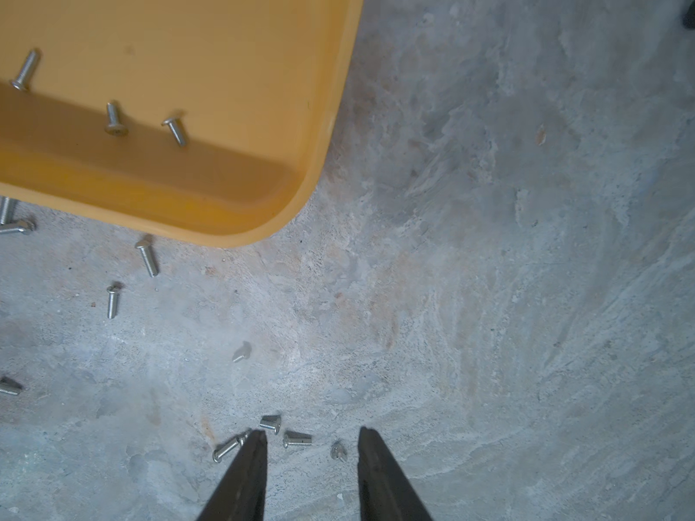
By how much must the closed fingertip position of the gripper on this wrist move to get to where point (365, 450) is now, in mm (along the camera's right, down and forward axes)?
(16, -4, -8)

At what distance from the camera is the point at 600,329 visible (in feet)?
0.849

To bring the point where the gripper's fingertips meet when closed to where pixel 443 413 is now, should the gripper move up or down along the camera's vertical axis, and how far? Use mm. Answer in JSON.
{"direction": "down", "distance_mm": 65}

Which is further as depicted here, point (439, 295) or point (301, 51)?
point (439, 295)

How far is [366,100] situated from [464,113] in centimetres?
6.6

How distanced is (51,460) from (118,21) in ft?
1.008

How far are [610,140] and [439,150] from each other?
118 mm

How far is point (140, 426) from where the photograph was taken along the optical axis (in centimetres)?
21.1

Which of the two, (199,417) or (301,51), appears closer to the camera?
(301,51)

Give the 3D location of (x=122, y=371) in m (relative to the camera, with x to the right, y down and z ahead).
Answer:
(-0.173, 0.080, 0.201)

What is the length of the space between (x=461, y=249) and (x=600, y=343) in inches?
5.66

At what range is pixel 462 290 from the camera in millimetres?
233

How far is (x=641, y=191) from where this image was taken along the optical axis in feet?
0.789

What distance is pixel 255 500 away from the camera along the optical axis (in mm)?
68

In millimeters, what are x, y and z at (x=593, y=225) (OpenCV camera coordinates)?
(178, -23, 240)

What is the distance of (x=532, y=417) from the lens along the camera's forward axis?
0.873ft

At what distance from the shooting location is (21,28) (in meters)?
0.155

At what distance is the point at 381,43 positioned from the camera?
0.193 meters

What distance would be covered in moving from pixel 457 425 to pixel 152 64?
0.333 meters

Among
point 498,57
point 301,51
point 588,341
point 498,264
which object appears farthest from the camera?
point 588,341

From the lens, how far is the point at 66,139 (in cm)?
16.8

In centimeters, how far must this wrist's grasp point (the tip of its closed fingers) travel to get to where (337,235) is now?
13.8

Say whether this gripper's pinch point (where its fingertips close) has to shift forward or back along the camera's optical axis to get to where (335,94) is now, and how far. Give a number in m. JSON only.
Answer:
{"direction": "forward", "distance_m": 0.040}

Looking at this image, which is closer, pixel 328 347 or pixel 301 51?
pixel 301 51

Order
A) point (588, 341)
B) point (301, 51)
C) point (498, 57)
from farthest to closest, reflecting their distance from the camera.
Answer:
point (588, 341)
point (498, 57)
point (301, 51)

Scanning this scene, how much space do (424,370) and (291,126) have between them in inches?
7.76

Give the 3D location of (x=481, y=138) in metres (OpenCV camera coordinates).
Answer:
(0.088, -0.076, 0.214)
